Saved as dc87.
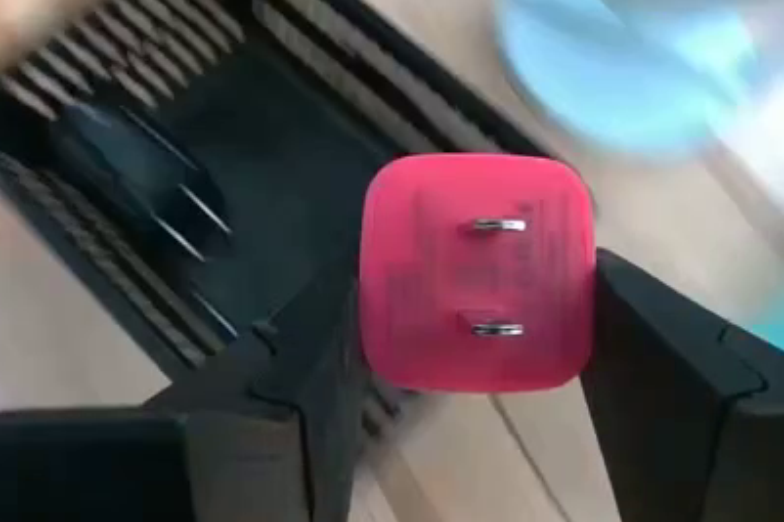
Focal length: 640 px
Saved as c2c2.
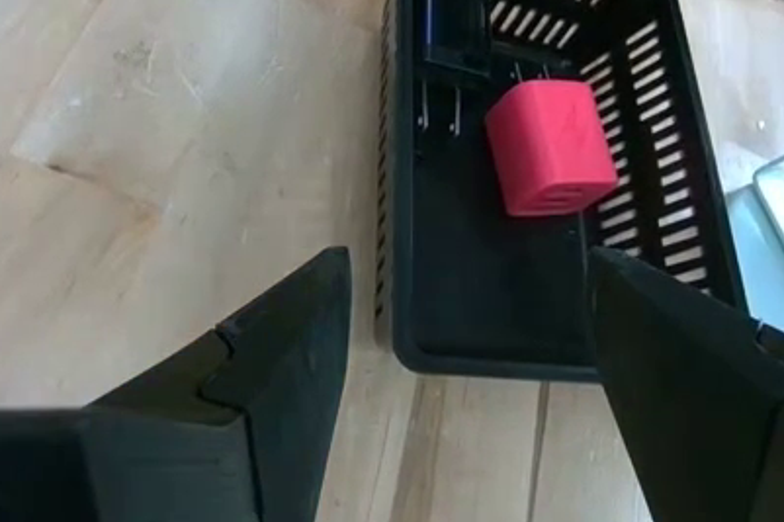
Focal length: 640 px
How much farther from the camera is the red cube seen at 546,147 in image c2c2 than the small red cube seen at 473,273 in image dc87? 12.1 cm
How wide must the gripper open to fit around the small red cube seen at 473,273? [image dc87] 3.3 cm
